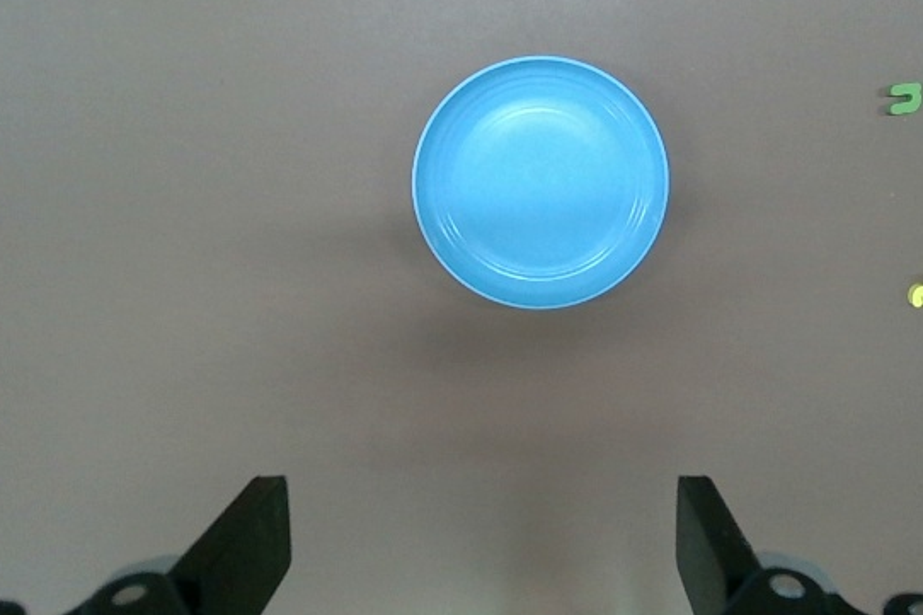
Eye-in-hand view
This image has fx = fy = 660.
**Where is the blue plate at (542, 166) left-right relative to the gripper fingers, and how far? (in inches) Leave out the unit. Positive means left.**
-0.9

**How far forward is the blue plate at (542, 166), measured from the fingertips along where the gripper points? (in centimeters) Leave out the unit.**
36.9

